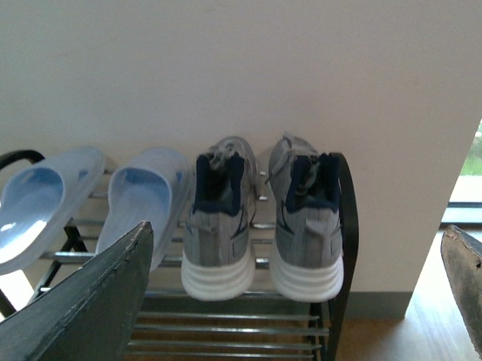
<question>how much do we shift the wrist sideways to center the fingers on the grey knit sneaker near x=307, y=261
(in centimetres) A rough figure will do. Answer in a sentence.</question>
<answer>Lining my fingers up with the grey knit sneaker near x=307, y=261 takes a sideways move of 3 cm to the right.</answer>
<question>What forward distance along the tool axis separates the fingertips from the grey knit sneaker near x=307, y=261? (in centimetres) A rough figure will do. Answer in a sentence.</question>
<answer>The along-axis distance from the fingertips to the grey knit sneaker near x=307, y=261 works out to 17 cm.</answer>
<question>How much should the hand move up or down, in its own frame, to line up with the grey knit sneaker near x=307, y=261? (in centimetres) A rough figure will do. Answer in a sentence.</question>
<answer>According to the wrist camera, the grey knit sneaker near x=307, y=261 sits relative to the claw's center line at 19 cm down.</answer>
